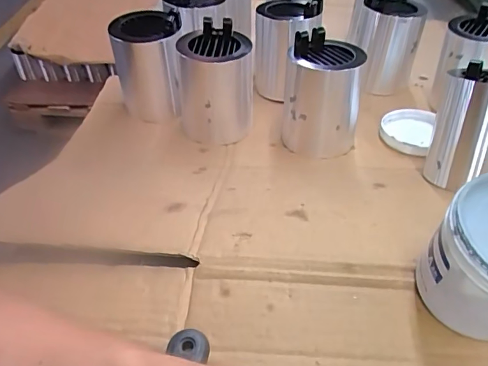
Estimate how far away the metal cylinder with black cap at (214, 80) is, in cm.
51.7
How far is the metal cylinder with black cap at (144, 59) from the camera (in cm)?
54.8
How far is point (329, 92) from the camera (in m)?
0.461
